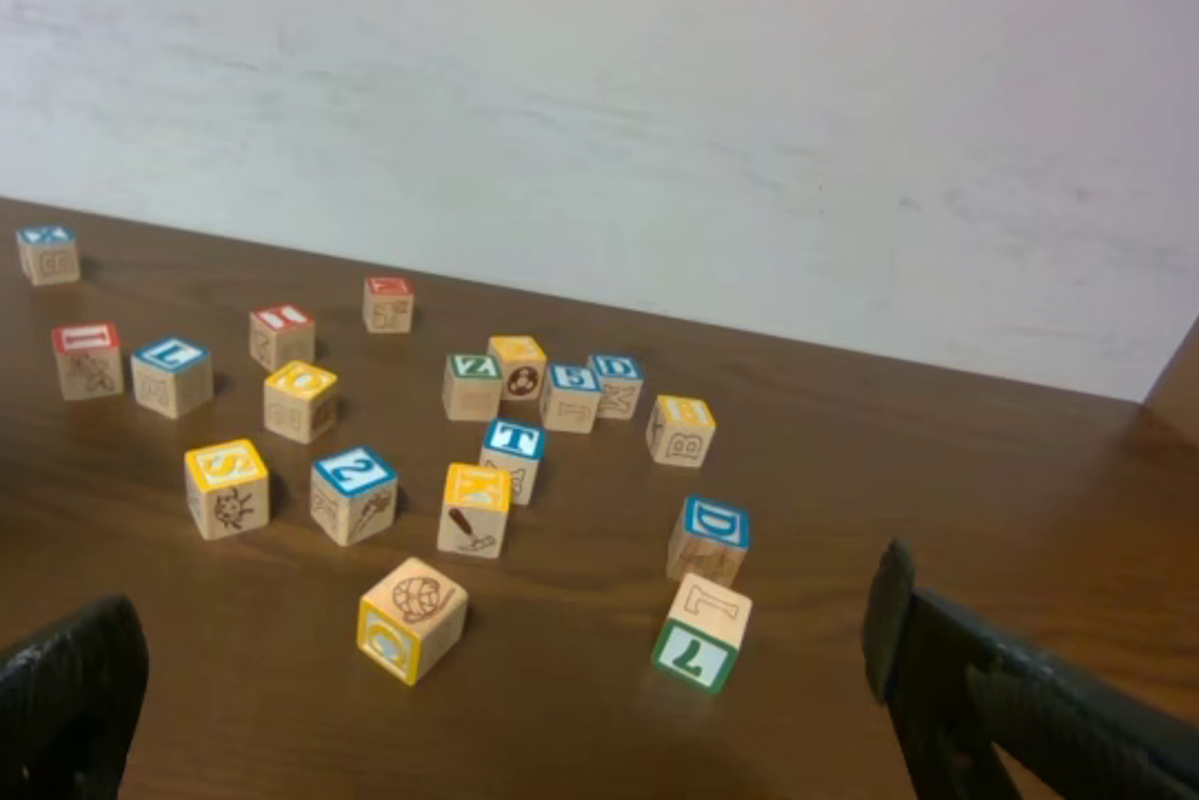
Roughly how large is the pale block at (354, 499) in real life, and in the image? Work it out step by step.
True span ≈ 4.3 cm
Opposite edges: (354, 450), (354, 543)
Span in the image = 543 - 450 = 93 px
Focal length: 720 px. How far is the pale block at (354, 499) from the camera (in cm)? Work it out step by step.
Distance = focal length × true span / span in the image = 720 × 4.3 / 93 = 33.3 cm
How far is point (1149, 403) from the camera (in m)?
0.633
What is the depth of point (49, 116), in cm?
57.0
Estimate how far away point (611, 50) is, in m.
0.523
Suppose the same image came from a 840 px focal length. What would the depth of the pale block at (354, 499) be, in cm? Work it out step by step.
Distance = focal length × true span / span in the image = 840 × 4.3 / 93 = 38.8 cm
